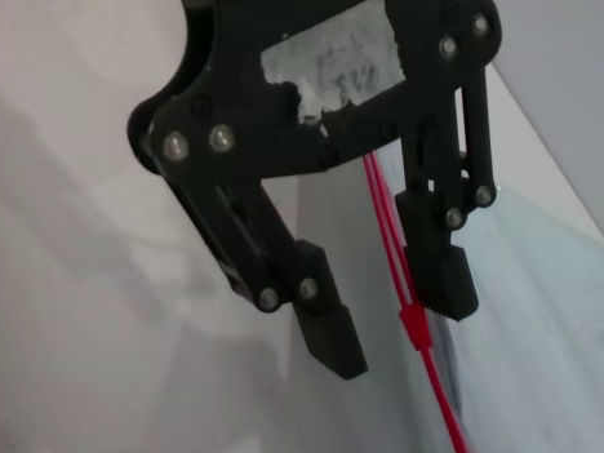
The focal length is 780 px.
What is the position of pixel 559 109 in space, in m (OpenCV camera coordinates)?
(0.154, -0.071, 0.470)

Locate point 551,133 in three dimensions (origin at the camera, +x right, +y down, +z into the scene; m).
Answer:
(0.152, -0.057, 0.478)

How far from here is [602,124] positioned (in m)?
0.449

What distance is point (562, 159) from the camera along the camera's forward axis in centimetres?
47.5

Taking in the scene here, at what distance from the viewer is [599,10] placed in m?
0.436

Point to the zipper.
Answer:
(449, 425)

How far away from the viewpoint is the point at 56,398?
250mm

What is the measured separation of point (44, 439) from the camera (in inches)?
9.54

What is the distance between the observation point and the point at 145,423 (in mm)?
259

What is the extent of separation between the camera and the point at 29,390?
24.7cm

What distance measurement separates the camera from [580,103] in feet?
1.504
